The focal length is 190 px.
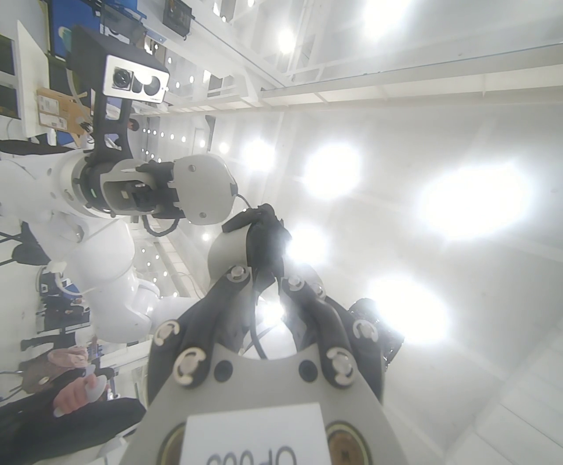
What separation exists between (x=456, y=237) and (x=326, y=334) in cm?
539.6

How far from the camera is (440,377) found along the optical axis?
431.3 centimetres

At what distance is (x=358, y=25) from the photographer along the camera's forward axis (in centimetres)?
423.4

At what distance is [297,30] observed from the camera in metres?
4.875

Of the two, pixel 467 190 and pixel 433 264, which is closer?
pixel 467 190

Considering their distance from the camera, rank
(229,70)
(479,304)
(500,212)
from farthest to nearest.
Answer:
(229,70), (479,304), (500,212)

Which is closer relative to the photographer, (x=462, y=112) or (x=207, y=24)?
(x=462, y=112)

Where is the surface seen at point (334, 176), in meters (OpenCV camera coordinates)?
(1.601, -1.359, 4.915)

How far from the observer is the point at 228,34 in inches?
174.18

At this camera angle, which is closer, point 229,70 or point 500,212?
point 500,212

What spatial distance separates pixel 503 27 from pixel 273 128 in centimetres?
435.5

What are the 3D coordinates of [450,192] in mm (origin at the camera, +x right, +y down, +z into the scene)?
(3553, -766, 3876)

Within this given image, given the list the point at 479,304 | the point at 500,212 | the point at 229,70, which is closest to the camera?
the point at 500,212

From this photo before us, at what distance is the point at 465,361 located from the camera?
4126mm

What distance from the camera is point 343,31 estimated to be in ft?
14.420

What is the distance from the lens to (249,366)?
0.065 m

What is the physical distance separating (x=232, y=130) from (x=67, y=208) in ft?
21.977

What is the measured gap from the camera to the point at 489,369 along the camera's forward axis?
3.939 metres

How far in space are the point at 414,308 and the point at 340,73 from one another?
564.3cm

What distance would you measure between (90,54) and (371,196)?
5091 millimetres

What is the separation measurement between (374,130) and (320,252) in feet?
10.182

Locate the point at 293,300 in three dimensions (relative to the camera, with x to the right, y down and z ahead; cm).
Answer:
(1.0, 3.1, 8.8)

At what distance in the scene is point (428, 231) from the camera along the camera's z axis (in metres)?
4.154
